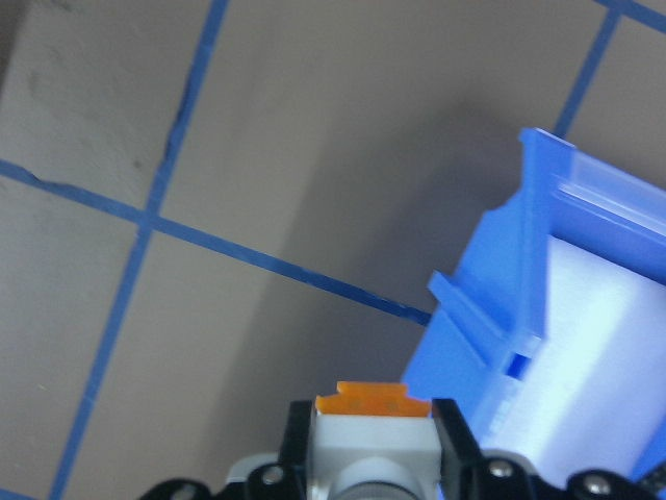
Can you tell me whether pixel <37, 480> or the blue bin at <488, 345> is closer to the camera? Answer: It looks like the blue bin at <488, 345> is nearer.
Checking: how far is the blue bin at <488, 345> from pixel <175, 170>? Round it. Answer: Straight line: 22 cm.
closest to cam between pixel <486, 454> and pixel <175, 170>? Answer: Closer: pixel <486, 454>
